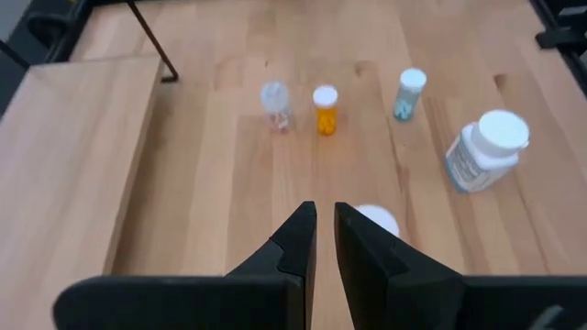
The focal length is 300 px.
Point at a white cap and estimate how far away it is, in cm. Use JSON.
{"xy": [500, 134], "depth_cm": 24.5}
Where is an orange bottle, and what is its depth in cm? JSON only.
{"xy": [325, 93], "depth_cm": 31.3}
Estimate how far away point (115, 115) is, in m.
0.354
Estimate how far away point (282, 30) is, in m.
0.457
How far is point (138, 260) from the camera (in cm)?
31.1
